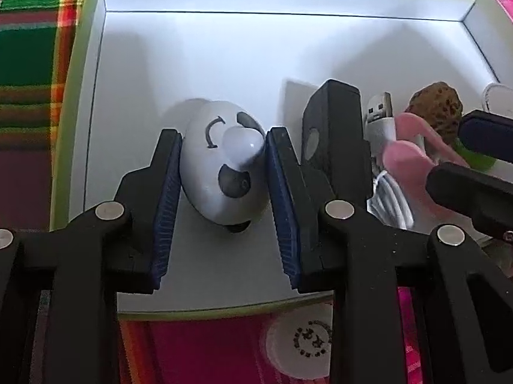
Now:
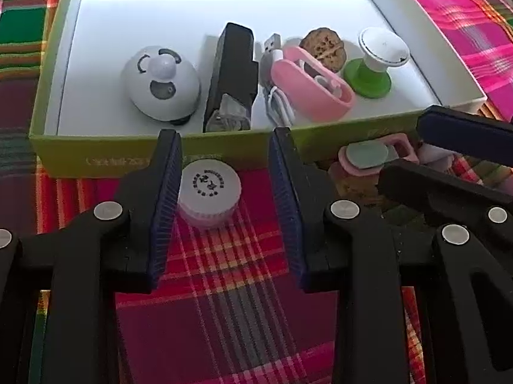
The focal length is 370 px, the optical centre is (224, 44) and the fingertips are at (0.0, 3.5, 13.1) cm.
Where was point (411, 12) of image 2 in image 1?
out of view
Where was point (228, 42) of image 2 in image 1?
[333, 111]
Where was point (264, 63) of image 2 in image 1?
[375, 142]
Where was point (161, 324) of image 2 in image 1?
out of view
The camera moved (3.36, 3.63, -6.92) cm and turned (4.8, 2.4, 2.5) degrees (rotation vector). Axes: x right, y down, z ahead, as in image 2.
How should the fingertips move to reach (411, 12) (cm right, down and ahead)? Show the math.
Same point in image 1: out of view, so can't triangulate
Depth by eye ≈ 24.9 cm
Right of the camera ≈ 13.8 cm
Down from the camera ≈ -2.4 cm
Offset = (right, down, depth) − fingertips = (13.8, -2.4, 24.9) − (0.0, 3.5, 13.1) = (13.8, -5.9, 11.8) cm
Between the fingers? no
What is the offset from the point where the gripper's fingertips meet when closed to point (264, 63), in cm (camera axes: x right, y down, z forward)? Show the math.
Same point in image 1: (375, 142)
Lens distortion: large, but it mostly cancels out here
Without the rotation = (375, 142) rotated by (-4.8, -2.4, -2.5) degrees = (366, 168)
Shift in y = 168 − 63 = 105 px
Pixels from centre = 168 − 44 = 124 px
Depth = (focal length × move down − pixels from centre × move ahead) ÷ shift = (370 × 3.63 − 124 × (-6.92)) ÷ 105 = (1343.1 − (-858.08)) ÷ 105 = 2201.18 ÷ 105 = 21.0 cm
Right of the camera = (x − centre x) × depth ÷ focal length = (264 − 224) × 21.0 ÷ 370 = 2.3 cm
Down from the camera = (y − centre y) × depth ÷ focal length = (63 − 44) × 21.0 ÷ 370 = 1.1 cm
Offset = (right, down, depth) − fingertips = (2.3, 1.1, 21.0) − (0.0, 3.5, 13.1) = (2.3, -2.4, 7.9) cm
Between the fingers? no
